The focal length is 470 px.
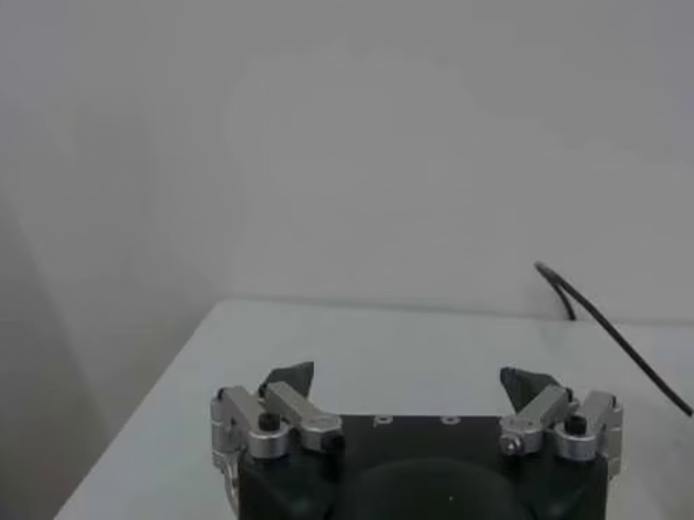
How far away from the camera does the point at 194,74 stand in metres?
0.50

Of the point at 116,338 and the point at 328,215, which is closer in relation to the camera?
the point at 328,215

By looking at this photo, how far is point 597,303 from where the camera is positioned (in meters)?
0.57

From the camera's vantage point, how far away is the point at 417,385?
454 mm

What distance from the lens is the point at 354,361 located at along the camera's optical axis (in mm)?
488

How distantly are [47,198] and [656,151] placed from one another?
0.69 m

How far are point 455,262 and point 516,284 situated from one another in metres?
0.08

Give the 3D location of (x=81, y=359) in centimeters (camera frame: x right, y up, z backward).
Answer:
(-35.4, -13.3, -64.8)

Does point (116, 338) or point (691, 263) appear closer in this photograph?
point (691, 263)

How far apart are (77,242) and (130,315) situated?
0.11 metres

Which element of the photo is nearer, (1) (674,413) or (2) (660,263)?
(1) (674,413)

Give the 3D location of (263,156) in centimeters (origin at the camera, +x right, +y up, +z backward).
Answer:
(-9.2, 11.6, -53.0)

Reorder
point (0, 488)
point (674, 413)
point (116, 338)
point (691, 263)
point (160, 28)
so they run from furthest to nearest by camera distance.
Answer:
point (0, 488) > point (116, 338) > point (691, 263) > point (160, 28) > point (674, 413)

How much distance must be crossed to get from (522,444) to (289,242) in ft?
1.46

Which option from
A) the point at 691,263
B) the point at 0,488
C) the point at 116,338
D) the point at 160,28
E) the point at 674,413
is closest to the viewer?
the point at 674,413

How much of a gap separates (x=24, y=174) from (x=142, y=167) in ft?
0.45

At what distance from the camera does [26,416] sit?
0.69m

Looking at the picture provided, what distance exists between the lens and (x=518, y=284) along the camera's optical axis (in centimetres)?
56.5

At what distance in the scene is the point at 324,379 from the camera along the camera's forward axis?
45.9 centimetres

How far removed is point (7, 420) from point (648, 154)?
907 millimetres

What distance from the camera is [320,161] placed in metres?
0.53

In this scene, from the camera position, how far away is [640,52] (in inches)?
17.23

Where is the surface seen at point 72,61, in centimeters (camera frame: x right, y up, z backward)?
(-28.5, 20.7, -50.7)
